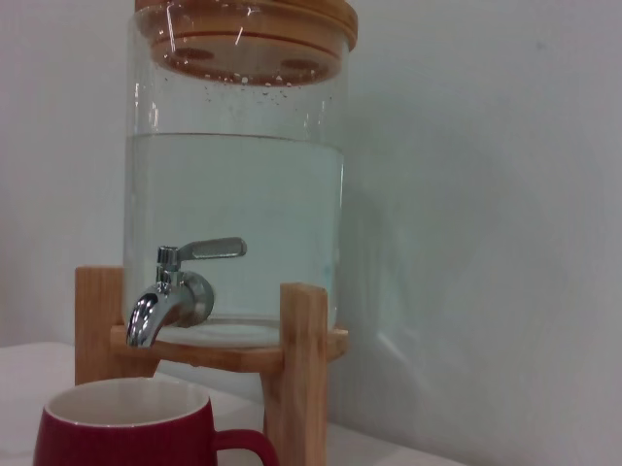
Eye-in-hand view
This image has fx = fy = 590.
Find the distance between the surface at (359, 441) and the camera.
About 0.496 metres.
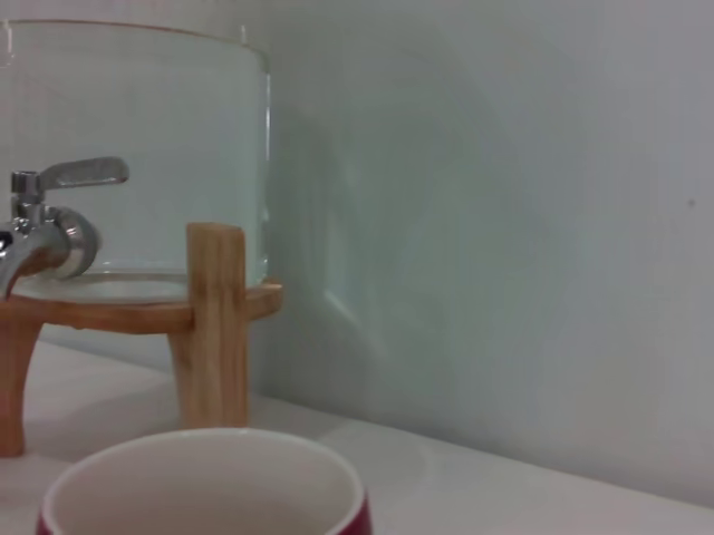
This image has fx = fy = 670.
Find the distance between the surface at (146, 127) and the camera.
About 0.320 metres.
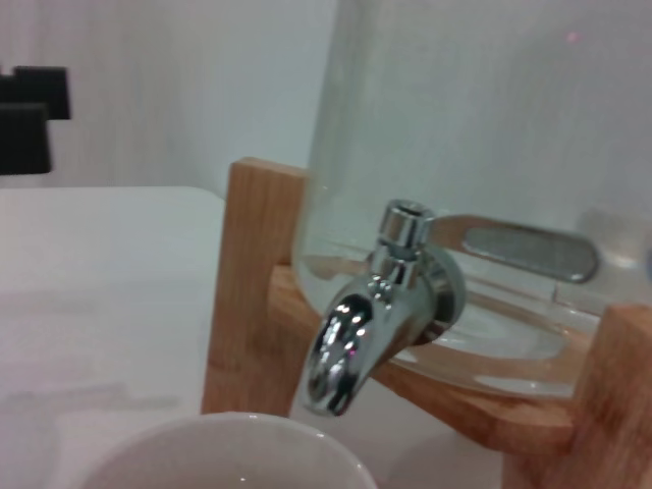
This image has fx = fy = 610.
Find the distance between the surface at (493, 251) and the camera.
About 0.153 metres.
